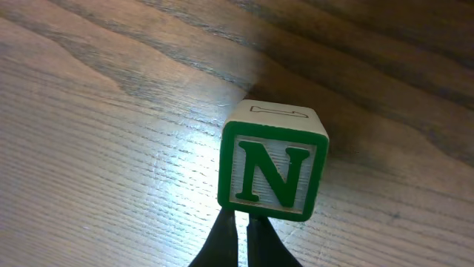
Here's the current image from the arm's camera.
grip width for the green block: 29 mm
